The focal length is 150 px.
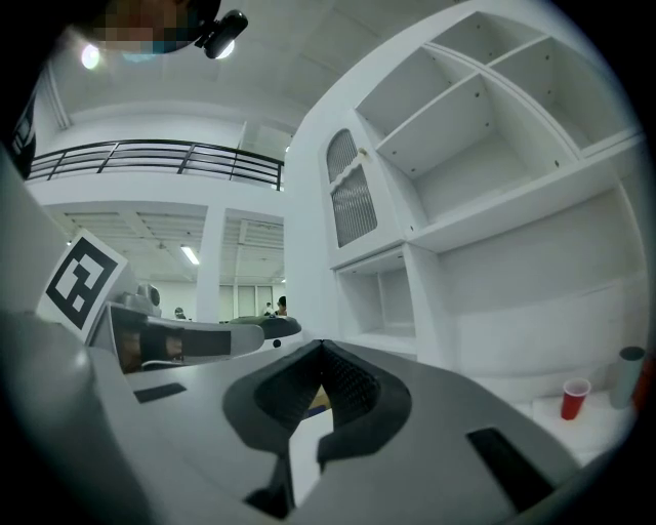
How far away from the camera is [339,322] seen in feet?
1.704

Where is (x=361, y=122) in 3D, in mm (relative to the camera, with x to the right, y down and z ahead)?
(132, -534, 453)

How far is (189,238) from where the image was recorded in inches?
92.09

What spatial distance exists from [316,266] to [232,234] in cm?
210.5

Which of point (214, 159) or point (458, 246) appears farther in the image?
point (214, 159)

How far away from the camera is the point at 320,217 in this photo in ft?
3.813

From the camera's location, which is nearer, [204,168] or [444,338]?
[444,338]

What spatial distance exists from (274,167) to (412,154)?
8.516ft

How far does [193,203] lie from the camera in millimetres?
1398

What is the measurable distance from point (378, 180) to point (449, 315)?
0.476 m

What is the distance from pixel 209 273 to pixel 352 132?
1700mm

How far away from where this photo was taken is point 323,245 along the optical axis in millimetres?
1115

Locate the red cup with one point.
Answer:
[575,397]

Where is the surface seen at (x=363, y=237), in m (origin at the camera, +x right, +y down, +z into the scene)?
(0.107, -0.078, 0.433)

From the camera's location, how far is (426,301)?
32.6 centimetres

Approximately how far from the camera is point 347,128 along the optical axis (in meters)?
0.506

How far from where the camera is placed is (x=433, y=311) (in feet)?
1.106

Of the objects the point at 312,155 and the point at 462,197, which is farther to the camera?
the point at 312,155
